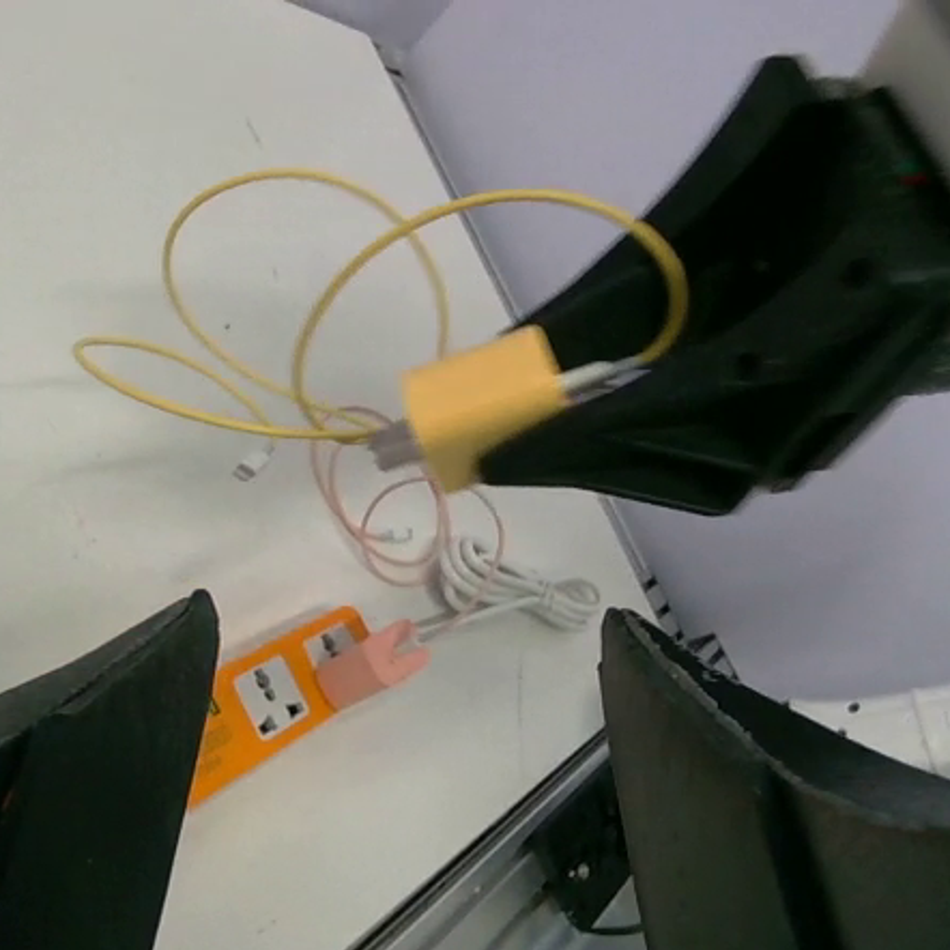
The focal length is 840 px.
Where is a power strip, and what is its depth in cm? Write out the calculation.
Pixel: (269, 703)
Endpoints: (240, 656), (294, 741)
Span in the image = √((294 − 240)² + (741 − 656)²) = 101 px
True span ≈ 5.0 cm
Depth = focal length × true span ÷ span in the image = 840 × 5.0 ÷ 101 = 41.6 cm
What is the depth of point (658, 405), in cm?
21.6
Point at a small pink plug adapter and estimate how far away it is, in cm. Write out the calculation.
Pixel: (390, 656)
Endpoints: (323, 689), (416, 643)
Span in the image = √((416 − 323)² + (689 − 643)²) = 104 px
True span ≈ 5.3 cm
Depth = focal length × true span ÷ span in the image = 840 × 5.3 ÷ 104 = 42.8 cm
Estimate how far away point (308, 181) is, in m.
0.667
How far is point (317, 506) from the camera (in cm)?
53.5
